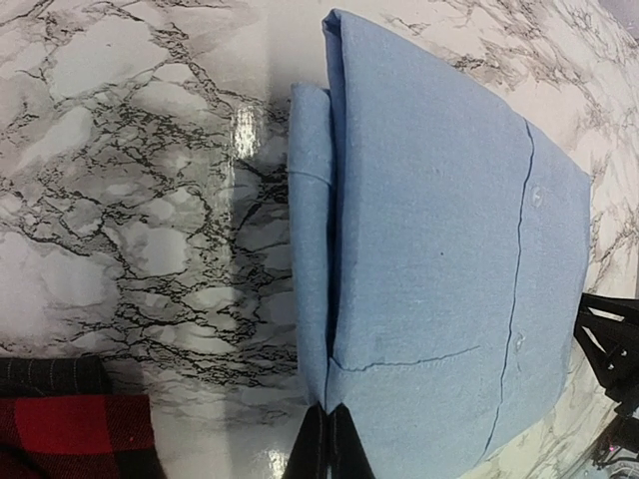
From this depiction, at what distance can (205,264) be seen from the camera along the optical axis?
0.14m

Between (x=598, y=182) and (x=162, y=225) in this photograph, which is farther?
(x=598, y=182)

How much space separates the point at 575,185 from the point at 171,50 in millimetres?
300

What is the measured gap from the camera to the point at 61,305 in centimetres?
11.7

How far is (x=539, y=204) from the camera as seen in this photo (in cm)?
19.6

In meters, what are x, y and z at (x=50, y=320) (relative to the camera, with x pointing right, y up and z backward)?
(-0.124, -0.034, -0.115)

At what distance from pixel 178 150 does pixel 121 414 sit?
11.3 centimetres

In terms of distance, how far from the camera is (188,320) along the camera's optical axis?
14.0 cm

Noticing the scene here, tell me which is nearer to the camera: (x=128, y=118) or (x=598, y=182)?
(x=128, y=118)

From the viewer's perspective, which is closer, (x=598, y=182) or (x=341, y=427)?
(x=341, y=427)

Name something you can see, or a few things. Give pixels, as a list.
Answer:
- light blue shirt (439, 250)

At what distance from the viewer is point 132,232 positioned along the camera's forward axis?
12.9cm

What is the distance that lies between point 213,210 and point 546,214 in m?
0.21

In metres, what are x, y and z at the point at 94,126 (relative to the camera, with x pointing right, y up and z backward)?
(-0.102, 0.053, -0.118)

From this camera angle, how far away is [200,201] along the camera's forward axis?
0.457ft

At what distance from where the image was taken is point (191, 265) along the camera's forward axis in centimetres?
13.9

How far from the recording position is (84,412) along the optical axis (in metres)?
0.10

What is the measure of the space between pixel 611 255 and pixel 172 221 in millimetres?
438
